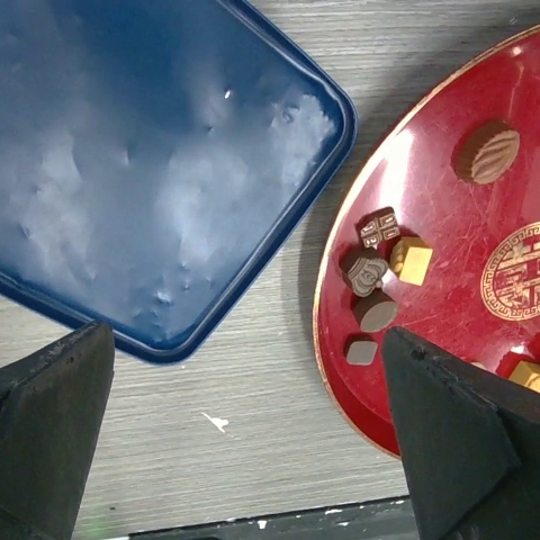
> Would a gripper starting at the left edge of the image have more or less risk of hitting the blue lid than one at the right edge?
more
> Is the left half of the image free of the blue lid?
no
